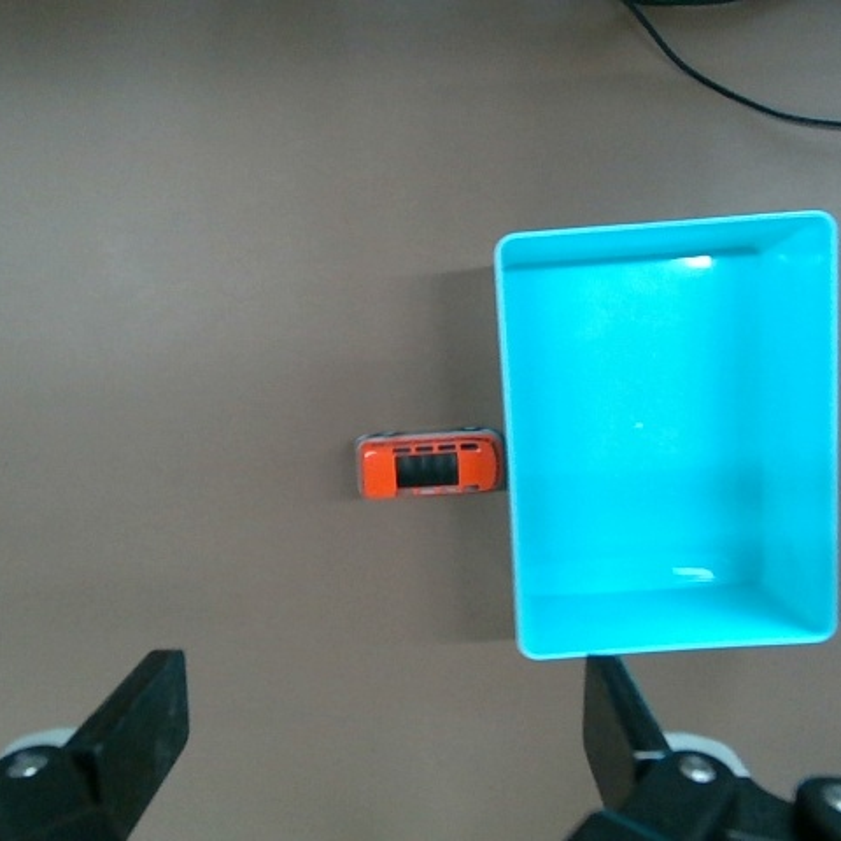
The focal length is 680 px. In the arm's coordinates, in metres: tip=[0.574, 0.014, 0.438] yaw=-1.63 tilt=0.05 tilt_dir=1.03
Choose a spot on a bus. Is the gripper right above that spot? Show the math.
Bus: pixel (428, 468)
Spot straight below the gripper: (439, 452)
Gap right in the picture ≈ -0.009 m
Gap up in the picture ≈ -0.014 m
Picture right, in the arm's axes = (cos(yaw), sin(yaw)) = (cos(-1.63), sin(-1.63)) = (-0.059, -0.998)
Picture up, in the arm's axes = (-sin(yaw), cos(yaw)) = (0.998, -0.059)
Move = gap right × picture right + gap up × picture up = -0.009 × (-0.059, -0.998) + (-0.014) × (0.998, -0.059) = (-0.013, 0.010) m
New position = tip + move = (0.574, 0.014) + (-0.013, 0.010) = (0.561, 0.024) m
Length of the move = √((-0.013)² + 0.010²) = 0.016 m
Lined up (within 0.02 m)? 0.016 < 0.02, so yes
